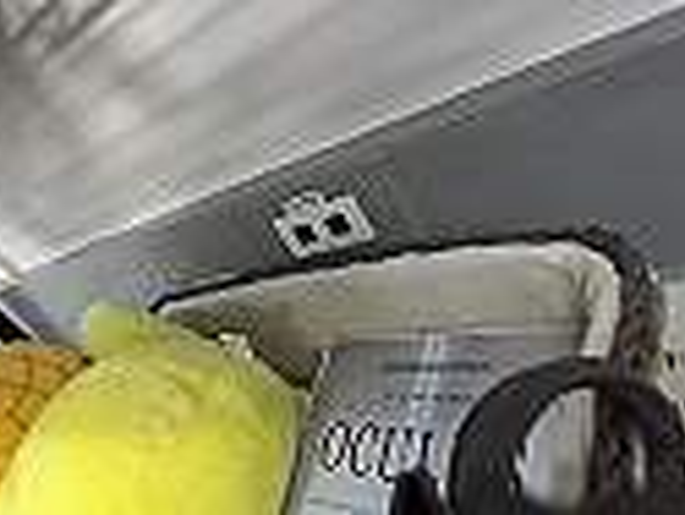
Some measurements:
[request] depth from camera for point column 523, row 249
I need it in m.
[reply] 0.212 metres.
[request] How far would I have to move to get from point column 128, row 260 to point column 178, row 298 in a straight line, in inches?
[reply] 3.4 inches.
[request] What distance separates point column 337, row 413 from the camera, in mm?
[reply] 278 millimetres.
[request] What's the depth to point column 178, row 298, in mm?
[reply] 399 millimetres.
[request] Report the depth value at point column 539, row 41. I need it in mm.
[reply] 253 millimetres.
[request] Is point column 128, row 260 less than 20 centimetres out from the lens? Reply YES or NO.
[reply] NO.
